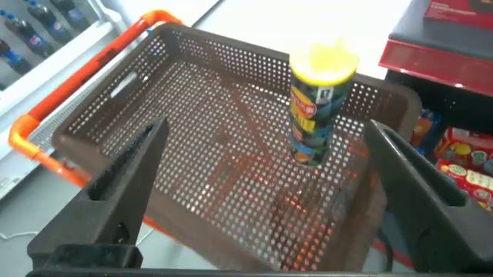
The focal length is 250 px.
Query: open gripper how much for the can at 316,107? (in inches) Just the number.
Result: 2.4
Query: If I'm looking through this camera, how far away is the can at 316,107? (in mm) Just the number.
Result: 291
